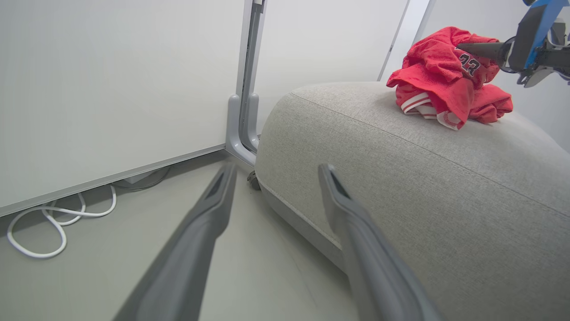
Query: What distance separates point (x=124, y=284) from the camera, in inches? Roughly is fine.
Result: 15 in.
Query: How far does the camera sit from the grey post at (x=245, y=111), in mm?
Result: 718 mm.
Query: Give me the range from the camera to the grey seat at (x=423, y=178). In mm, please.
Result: 277 mm.
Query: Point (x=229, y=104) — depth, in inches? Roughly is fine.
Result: 26 in.
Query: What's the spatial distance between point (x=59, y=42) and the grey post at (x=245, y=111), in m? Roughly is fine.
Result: 0.46 m.
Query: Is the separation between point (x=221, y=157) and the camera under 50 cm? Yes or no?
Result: No.
